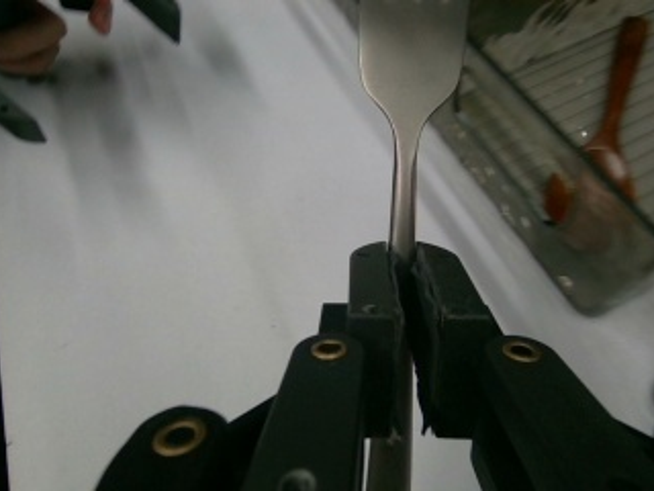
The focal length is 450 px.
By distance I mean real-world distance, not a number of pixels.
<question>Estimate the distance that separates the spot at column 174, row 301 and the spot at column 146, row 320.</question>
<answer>1.6 cm.</answer>
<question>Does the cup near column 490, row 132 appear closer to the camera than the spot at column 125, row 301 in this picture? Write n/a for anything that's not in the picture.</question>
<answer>n/a</answer>
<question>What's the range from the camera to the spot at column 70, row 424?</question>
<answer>21.1 cm.</answer>
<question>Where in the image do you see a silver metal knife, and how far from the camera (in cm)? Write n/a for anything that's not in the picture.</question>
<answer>n/a</answer>
